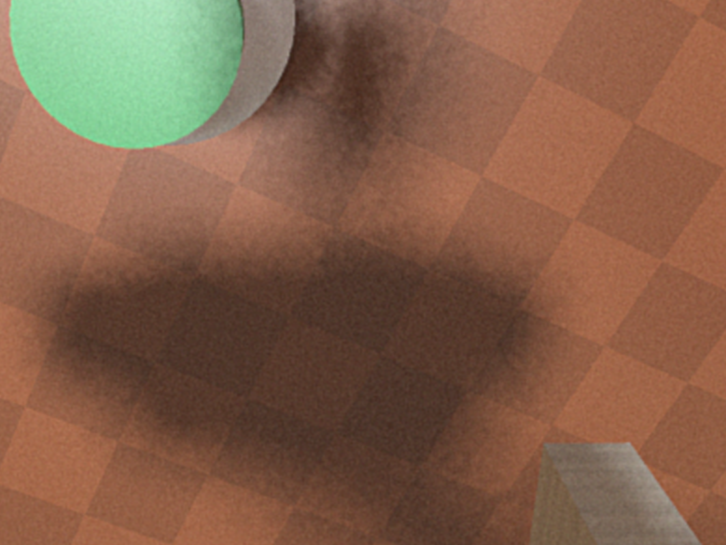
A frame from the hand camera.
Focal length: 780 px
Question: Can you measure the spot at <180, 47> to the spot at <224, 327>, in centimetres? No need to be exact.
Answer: roughly 17 cm

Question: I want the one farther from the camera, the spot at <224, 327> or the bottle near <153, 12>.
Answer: the spot at <224, 327>

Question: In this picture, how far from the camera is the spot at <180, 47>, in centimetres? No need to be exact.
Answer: roughly 10 cm

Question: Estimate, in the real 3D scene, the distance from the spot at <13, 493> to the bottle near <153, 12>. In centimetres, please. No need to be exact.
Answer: roughly 23 cm

